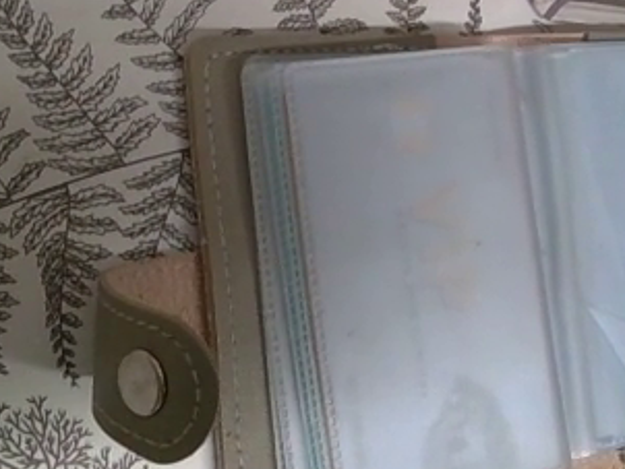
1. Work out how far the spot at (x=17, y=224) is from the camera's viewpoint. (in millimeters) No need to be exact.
140 millimetres
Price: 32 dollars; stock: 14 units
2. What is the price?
The price is 32 dollars.
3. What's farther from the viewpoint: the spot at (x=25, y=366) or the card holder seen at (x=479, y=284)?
the card holder seen at (x=479, y=284)
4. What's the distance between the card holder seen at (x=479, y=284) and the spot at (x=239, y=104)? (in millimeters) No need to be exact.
64 millimetres
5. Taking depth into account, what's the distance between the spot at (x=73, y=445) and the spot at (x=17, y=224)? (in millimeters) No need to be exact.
41 millimetres
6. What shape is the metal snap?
Round.
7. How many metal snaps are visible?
One.
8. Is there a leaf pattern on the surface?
Yes, there is.
